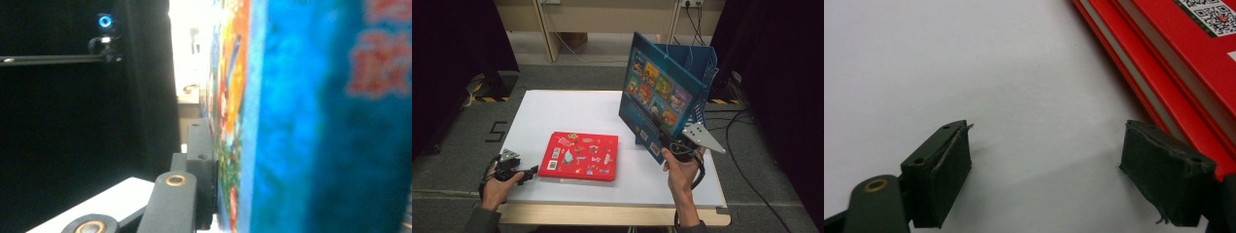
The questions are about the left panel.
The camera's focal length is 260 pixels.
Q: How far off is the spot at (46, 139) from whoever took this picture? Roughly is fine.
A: 1.2 metres
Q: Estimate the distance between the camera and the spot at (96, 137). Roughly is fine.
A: 1.4 metres
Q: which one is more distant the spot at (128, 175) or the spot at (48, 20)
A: the spot at (128, 175)
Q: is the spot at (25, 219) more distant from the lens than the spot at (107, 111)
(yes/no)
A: no
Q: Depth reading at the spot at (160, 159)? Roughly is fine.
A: 1.7 metres
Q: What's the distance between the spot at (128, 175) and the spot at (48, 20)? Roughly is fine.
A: 1.0 metres
